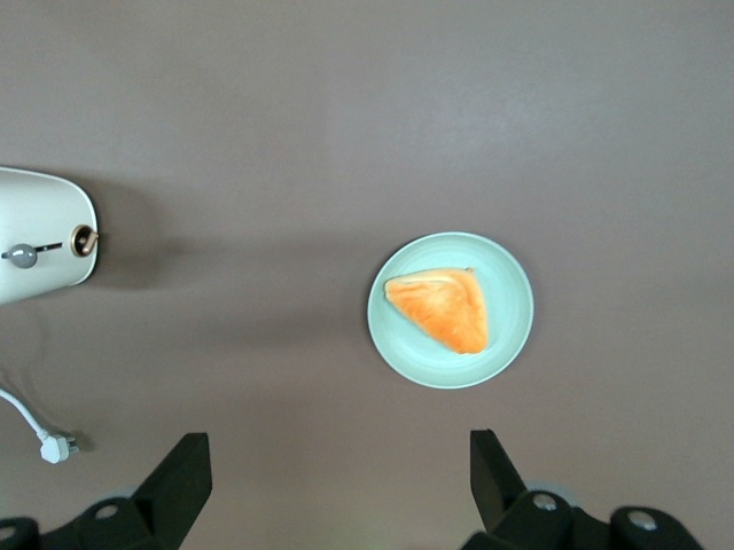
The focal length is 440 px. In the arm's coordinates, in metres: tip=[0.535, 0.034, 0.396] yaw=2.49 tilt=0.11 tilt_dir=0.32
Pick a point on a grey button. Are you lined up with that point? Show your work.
Grey button: pixel (23, 256)
Spot straight below the gripper: (385, 248)
Error right in the picture ≈ -0.341 m
Error up in the picture ≈ 0.019 m
Picture right, in the arm's axes = (cos(yaw), sin(yaw)) = (cos(2.49), sin(2.49)) = (-0.795, 0.606)
Picture up, in the arm's axes = (-sin(yaw), cos(yaw)) = (-0.606, -0.795)
Move = error right * picture right + error up * picture up = -0.341 * (-0.795, 0.606) + 0.019 * (-0.606, -0.795) = (0.260, -0.222) m
Goal = tip + move = (0.535, 0.034) + (0.260, -0.222) = (0.795, -0.188) m
Length of the move = sqrt(0.260^2 + (-0.222)^2) = 0.342 m
Lined up (within 0.02 m)? 0.342 >= 0.02, so no
